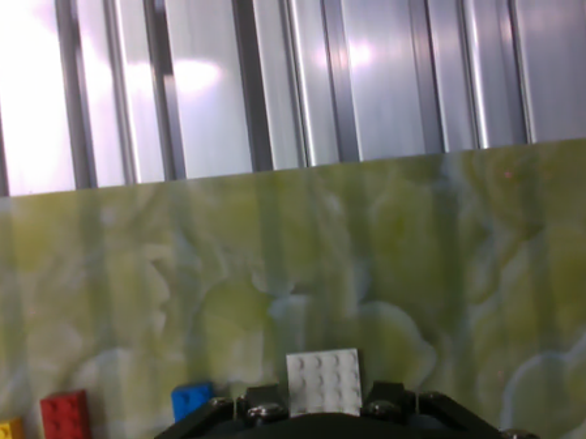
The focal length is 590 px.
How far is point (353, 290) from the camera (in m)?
0.27
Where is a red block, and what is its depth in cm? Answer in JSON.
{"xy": [65, 420], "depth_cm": 25.5}
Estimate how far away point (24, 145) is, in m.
0.27
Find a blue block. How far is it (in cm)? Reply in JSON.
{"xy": [184, 400], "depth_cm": 25.4}
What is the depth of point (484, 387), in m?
0.27
